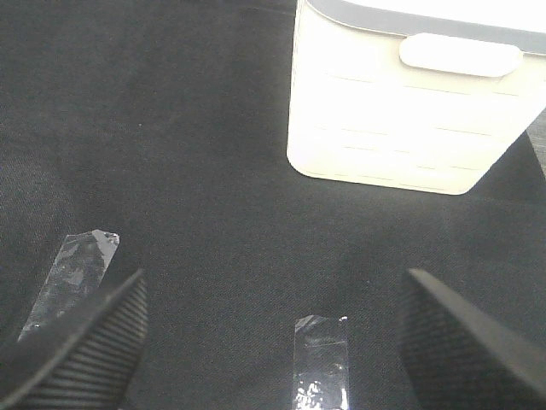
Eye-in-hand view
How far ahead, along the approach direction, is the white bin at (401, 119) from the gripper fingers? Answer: 27.8 centimetres forward.
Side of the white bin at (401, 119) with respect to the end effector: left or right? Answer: Right.
